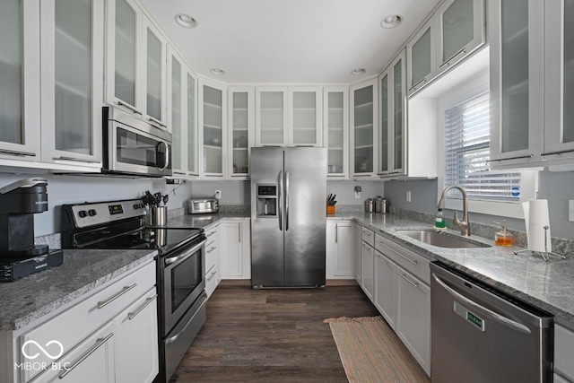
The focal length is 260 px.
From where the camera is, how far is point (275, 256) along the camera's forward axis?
3.20 metres

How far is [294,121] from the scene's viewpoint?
3.48m

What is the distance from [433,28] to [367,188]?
7.27 feet

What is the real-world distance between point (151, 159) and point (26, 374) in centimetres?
142

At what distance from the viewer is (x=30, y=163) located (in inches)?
42.9

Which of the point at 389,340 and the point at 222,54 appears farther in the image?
the point at 222,54

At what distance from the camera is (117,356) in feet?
3.94

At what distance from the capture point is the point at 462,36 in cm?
166

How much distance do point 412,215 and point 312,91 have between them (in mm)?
1998

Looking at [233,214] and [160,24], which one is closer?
[160,24]

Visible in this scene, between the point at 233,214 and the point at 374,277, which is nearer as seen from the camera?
the point at 374,277

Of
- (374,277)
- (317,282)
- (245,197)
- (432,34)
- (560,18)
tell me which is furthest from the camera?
(245,197)

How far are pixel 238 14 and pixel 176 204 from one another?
219cm

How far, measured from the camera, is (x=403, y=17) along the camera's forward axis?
81.7 inches

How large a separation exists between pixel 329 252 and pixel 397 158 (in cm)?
139

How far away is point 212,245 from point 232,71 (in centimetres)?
203

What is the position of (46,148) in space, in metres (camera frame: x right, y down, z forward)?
(-1.06, -0.19, 1.15)

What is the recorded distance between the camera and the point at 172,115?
8.39ft

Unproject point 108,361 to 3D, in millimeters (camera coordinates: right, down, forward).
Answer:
(-773, 736, 1138)

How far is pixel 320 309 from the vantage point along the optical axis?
272 centimetres

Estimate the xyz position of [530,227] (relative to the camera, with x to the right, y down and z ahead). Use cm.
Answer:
(125, 18, 135)

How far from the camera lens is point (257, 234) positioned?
3.20 meters

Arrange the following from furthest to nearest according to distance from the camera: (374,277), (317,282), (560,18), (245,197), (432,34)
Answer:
1. (245,197)
2. (317,282)
3. (374,277)
4. (432,34)
5. (560,18)
